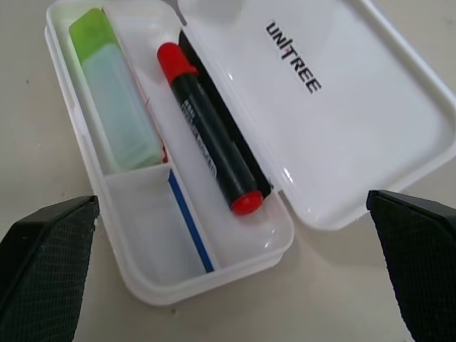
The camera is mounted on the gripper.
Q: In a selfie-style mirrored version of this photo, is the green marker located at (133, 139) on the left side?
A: No
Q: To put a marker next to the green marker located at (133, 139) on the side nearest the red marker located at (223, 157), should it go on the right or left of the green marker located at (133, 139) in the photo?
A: Right
